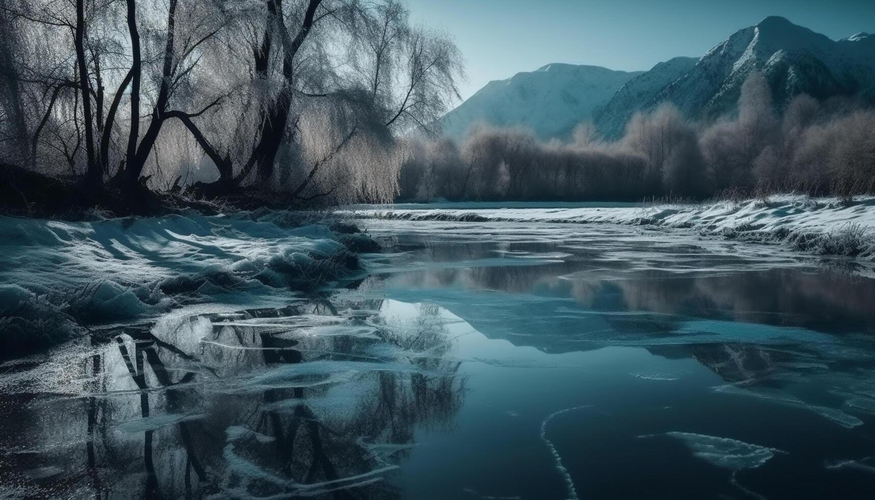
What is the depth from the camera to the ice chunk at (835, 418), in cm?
329.3
